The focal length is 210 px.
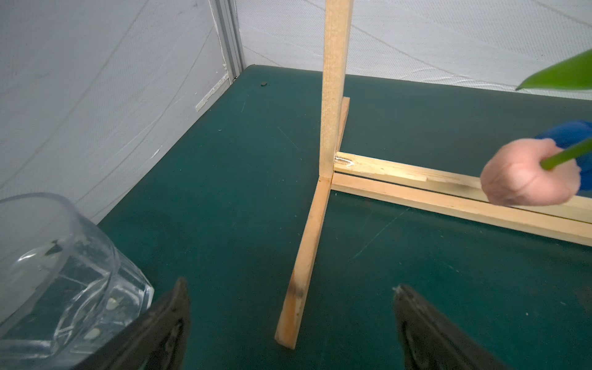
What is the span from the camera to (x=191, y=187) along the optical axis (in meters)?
0.23

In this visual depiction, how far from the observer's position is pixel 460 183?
0.551 ft

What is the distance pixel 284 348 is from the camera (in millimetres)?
139

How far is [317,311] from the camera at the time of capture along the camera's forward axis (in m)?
0.15

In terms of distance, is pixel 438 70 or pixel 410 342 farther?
pixel 438 70

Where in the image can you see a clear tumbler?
(57,272)

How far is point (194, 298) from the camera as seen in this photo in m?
0.16

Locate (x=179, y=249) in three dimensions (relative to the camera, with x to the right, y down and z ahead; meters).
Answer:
(-0.101, 0.059, 0.185)

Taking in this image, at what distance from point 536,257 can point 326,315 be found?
6.97 inches

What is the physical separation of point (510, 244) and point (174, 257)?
288mm

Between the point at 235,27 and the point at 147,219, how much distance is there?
0.35 m

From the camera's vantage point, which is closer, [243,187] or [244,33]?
[243,187]

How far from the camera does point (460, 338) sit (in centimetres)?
6.5

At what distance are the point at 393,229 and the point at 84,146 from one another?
34.0 centimetres

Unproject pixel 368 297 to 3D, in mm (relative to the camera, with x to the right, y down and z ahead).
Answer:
(57, 83, 156)

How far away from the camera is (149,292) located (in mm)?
158

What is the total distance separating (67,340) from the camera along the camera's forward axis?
0.382ft

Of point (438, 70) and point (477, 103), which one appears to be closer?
point (477, 103)
